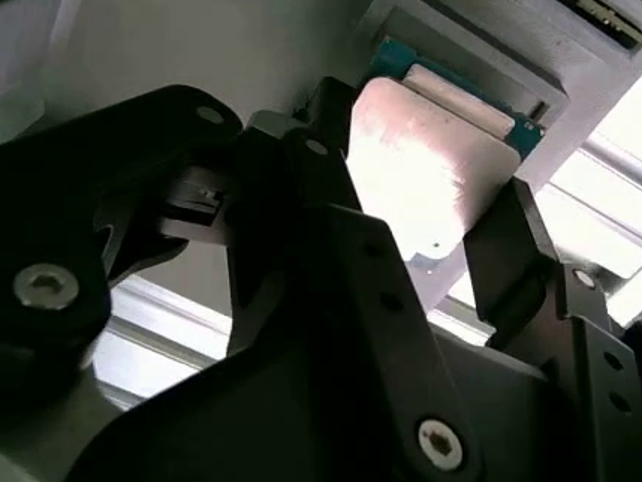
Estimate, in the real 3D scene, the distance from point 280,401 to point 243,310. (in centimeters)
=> 3.5 centimeters
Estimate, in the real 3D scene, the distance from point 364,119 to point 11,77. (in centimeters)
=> 9.1 centimeters
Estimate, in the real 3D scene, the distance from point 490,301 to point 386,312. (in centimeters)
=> 6.7 centimeters
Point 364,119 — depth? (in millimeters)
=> 138 millimeters
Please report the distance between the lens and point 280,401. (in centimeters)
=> 7.2 centimeters
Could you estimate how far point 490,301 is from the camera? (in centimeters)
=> 13.9 centimeters
